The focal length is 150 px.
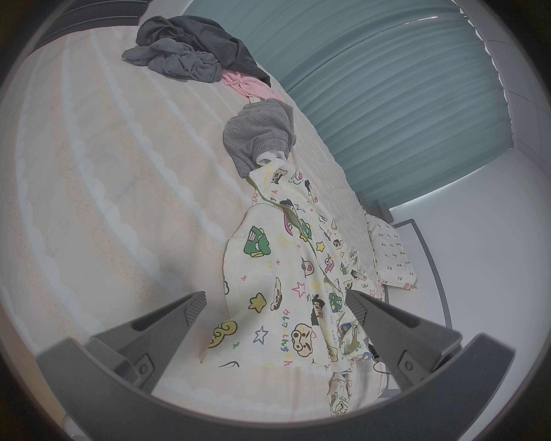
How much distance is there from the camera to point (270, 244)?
0.21 meters

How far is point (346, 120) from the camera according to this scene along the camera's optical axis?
1126 mm

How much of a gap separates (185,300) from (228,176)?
19.0cm

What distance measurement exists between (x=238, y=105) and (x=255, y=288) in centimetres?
42.1

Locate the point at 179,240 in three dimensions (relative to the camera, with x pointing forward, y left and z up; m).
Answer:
(0.136, 0.098, -0.020)

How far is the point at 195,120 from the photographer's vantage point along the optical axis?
202 mm

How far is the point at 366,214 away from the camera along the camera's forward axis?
1.26 metres

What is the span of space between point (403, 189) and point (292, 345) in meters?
1.96

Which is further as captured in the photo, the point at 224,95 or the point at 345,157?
the point at 345,157

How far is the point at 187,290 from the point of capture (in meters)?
0.12

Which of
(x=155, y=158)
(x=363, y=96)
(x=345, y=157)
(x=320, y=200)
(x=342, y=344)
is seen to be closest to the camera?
(x=155, y=158)

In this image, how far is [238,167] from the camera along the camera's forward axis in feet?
0.78

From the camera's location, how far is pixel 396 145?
1.10 m

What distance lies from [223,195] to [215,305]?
0.14 m

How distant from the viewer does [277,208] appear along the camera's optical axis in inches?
10.03

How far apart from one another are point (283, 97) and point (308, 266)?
3.319 ft

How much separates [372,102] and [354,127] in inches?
11.46

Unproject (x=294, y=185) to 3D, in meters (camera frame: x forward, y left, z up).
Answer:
(0.325, -0.043, 0.078)

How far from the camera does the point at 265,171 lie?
0.25m

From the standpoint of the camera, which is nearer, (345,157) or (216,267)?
(216,267)

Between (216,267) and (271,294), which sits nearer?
(216,267)

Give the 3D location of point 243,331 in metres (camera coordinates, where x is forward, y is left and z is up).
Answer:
(0.131, 0.033, -0.115)

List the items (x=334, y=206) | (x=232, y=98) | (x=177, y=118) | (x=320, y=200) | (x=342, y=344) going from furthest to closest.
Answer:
1. (x=334, y=206)
2. (x=320, y=200)
3. (x=232, y=98)
4. (x=342, y=344)
5. (x=177, y=118)
